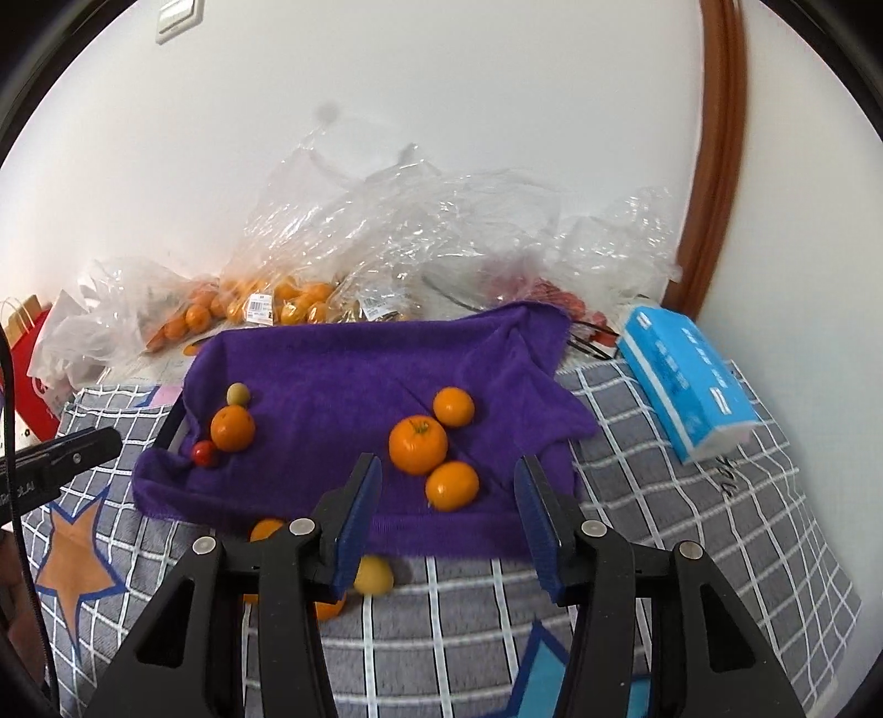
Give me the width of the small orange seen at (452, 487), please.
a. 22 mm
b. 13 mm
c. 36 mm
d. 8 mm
c.
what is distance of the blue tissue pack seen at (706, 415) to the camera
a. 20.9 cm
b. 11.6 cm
a.
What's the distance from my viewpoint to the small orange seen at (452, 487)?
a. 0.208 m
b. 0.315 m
a.
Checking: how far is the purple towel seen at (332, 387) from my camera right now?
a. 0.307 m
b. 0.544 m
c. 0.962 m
a.
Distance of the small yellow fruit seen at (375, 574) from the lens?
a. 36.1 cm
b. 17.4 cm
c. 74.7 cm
b.
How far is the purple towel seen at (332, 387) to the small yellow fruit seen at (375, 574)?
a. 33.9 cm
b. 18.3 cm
b.
